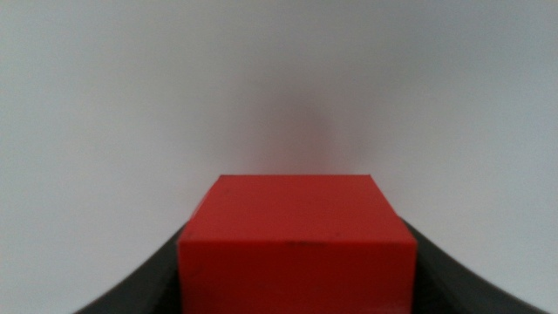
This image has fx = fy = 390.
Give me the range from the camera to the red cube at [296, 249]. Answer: 89 millimeters
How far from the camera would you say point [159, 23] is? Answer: 144 millimeters
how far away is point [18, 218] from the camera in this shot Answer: 163 millimeters
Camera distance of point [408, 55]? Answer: 145 millimeters
